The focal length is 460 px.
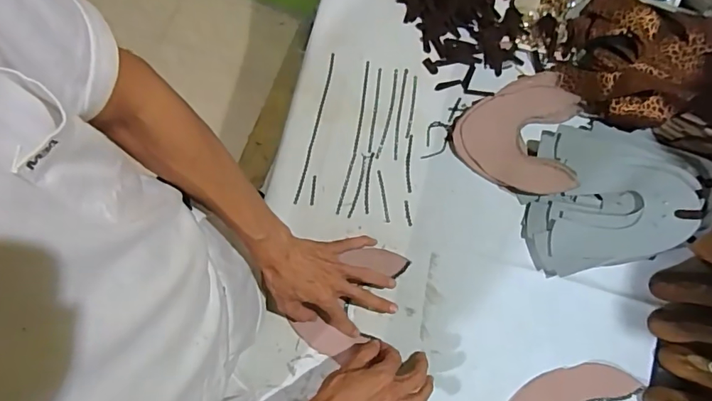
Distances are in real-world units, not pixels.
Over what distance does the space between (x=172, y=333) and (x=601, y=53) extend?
0.647 meters

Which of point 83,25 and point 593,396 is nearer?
point 83,25

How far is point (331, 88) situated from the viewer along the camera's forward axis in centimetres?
70.3

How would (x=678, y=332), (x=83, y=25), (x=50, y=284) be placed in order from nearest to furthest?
1. (x=50, y=284)
2. (x=83, y=25)
3. (x=678, y=332)

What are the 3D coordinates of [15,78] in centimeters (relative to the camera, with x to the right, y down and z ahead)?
(-17.9, -6.4, 24.4)

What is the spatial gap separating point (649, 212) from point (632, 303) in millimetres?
146

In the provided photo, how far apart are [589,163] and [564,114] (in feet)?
0.293

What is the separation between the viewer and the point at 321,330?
0.639 meters

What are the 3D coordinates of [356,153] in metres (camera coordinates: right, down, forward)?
(0.001, -0.070, 0.690)

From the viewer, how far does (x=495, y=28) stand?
0.724 metres

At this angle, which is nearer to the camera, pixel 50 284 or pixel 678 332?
pixel 50 284

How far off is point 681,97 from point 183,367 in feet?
2.232

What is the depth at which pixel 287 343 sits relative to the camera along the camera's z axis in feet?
2.091

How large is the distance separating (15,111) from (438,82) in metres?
0.581

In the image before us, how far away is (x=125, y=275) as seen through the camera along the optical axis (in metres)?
0.298

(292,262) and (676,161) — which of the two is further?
(676,161)

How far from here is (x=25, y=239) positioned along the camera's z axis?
21.7 cm

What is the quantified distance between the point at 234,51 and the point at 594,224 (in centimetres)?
140.1

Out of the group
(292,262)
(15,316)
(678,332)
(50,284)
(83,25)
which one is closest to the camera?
(15,316)

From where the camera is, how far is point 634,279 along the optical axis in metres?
0.658

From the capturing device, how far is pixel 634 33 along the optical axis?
25.87 inches

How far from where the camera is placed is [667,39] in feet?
2.137

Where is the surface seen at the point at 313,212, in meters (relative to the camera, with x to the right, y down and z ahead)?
(-0.062, 0.018, 0.670)
